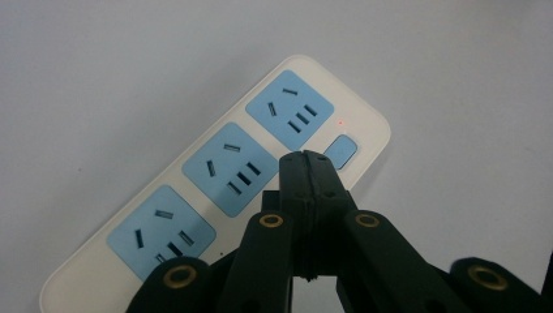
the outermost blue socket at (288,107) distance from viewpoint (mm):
144
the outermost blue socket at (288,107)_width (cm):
3
